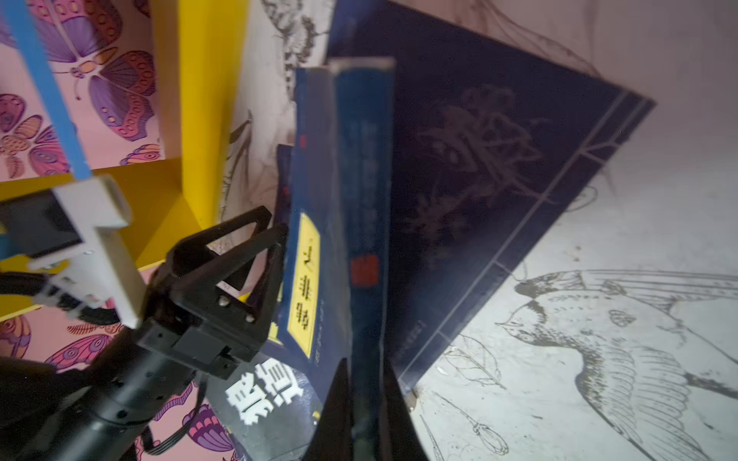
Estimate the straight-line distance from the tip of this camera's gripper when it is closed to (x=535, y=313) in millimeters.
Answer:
99

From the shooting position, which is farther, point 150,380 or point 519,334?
point 150,380

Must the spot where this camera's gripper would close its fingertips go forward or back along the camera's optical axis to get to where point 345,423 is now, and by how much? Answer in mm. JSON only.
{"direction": "back", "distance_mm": 29}

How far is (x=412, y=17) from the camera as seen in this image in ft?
0.43

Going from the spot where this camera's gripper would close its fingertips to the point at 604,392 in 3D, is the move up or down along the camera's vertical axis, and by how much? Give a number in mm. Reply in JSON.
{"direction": "down", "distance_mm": 24}

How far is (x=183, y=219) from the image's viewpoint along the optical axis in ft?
1.63

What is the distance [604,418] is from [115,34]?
0.70 m

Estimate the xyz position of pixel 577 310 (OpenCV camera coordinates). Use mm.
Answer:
(100, 38, 121)

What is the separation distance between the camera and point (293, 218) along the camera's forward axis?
17.8 cm

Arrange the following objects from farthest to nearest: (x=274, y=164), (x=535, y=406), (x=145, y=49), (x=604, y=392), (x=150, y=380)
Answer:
(x=145, y=49) > (x=274, y=164) > (x=150, y=380) > (x=535, y=406) > (x=604, y=392)

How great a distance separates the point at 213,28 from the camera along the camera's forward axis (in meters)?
0.25

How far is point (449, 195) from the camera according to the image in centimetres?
13.4

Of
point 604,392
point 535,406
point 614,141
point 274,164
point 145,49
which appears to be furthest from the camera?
point 145,49

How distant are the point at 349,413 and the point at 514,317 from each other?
112 millimetres

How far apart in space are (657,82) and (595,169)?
0.03m

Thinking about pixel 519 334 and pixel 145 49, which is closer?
pixel 519 334

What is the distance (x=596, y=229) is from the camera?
10.8cm

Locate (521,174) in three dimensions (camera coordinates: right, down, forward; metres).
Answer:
(0.071, -0.021, 0.117)

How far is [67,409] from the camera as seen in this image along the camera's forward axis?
6.36 inches

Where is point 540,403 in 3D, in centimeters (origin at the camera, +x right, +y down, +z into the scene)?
(10.1, 9.5, 14.7)

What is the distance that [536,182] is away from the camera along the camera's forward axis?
0.12 meters

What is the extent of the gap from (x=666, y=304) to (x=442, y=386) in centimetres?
14.0

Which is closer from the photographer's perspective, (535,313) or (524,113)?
(524,113)

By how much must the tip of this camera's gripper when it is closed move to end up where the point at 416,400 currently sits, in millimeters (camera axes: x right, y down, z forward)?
(47, 88, 124)

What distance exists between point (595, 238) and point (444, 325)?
0.08 metres

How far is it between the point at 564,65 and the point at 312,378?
204 millimetres

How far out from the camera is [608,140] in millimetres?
98
